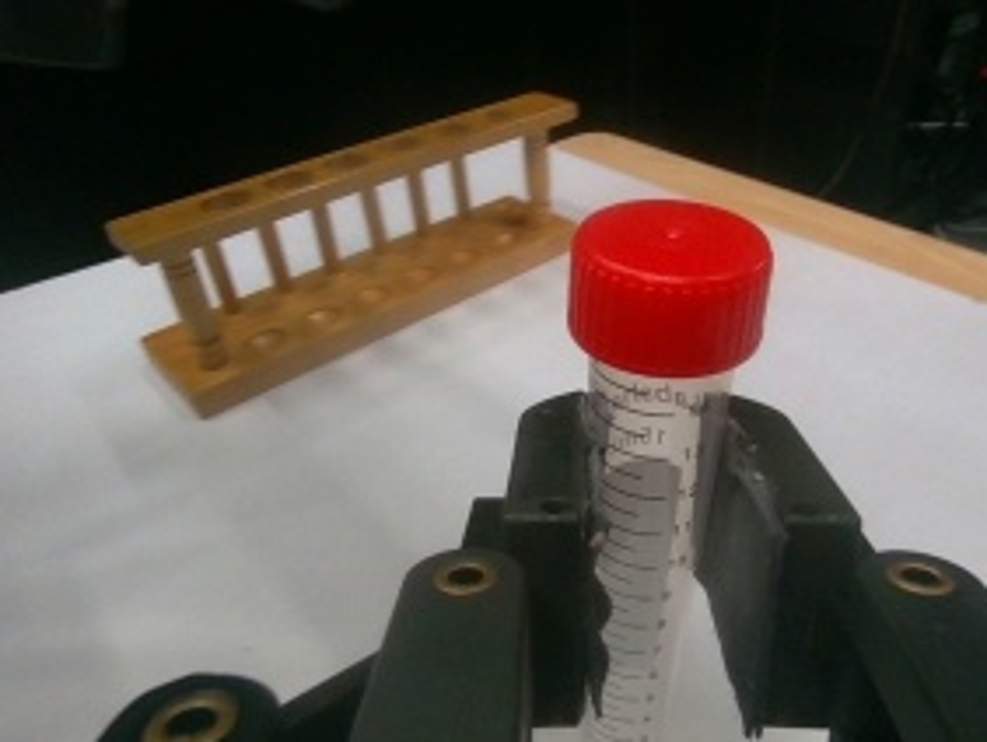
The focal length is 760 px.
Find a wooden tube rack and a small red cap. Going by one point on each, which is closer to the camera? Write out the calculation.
Wooden tube rack: pixel (246, 341), depth ≈ 36.9 cm
Small red cap: pixel (670, 288), depth ≈ 6.2 cm
Compare the depths: 6.2 < 36.9
Answer: small red cap
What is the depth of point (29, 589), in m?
0.271
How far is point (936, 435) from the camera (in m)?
0.318
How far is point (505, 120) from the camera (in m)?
0.406
